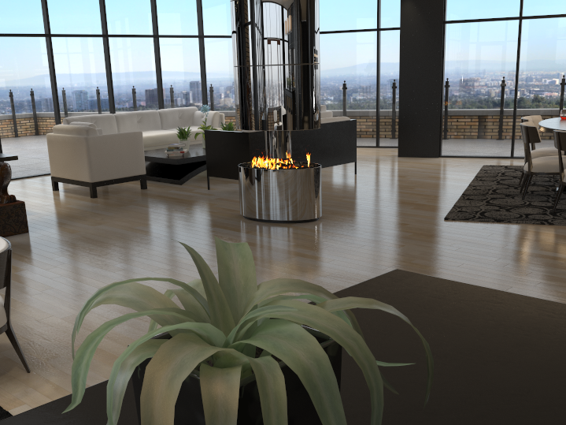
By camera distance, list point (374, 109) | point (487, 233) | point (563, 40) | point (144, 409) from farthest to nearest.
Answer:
point (374, 109), point (563, 40), point (487, 233), point (144, 409)

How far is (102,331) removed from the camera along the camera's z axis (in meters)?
0.63

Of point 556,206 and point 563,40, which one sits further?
point 563,40

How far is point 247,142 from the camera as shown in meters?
8.24

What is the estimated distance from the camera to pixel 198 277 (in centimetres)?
511

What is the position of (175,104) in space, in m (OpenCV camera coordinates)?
(-1.89, -1.88, 12.36)

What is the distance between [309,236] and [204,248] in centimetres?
97

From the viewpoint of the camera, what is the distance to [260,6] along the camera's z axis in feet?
21.2

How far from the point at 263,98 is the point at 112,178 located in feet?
9.59

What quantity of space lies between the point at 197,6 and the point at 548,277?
925 cm

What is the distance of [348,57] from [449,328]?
474 inches

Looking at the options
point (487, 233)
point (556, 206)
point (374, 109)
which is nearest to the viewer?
point (487, 233)

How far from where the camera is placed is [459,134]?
36.4 ft

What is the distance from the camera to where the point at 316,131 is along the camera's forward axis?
9.06 metres

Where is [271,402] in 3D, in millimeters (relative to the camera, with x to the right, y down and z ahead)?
(-9, 150, 539)

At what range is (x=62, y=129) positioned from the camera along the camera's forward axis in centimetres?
885

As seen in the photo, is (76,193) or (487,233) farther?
(76,193)

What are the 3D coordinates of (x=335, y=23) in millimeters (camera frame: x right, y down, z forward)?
(935, -3342, 12698)

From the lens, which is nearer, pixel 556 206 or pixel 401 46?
pixel 556 206

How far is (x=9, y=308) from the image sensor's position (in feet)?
11.2

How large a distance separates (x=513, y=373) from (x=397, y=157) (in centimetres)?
1067

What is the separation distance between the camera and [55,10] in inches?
416

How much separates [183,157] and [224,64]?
166 inches
